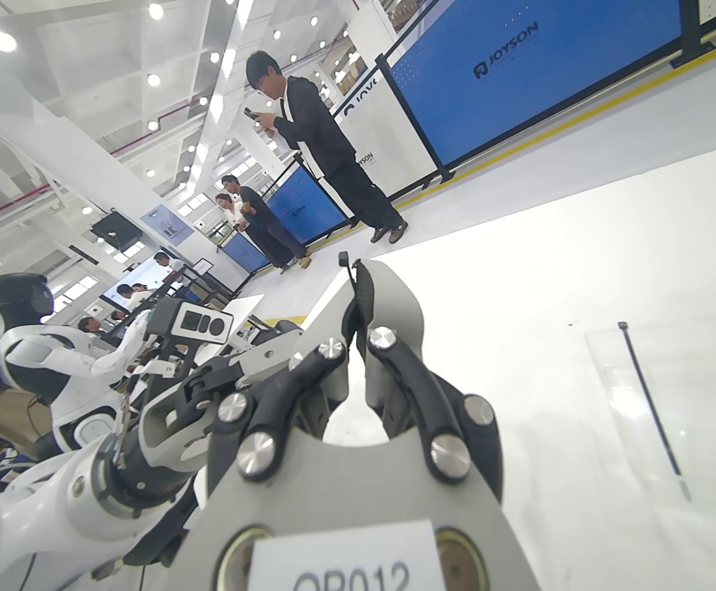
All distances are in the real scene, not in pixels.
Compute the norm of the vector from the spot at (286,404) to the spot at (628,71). Just about 248.3 cm.
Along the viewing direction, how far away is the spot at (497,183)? It's about 175.4 cm away.
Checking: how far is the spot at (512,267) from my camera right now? 34.0 cm or so.
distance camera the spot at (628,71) That's 148.0 cm.
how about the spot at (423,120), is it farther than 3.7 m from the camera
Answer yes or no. no
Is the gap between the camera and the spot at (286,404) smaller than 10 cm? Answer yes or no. yes
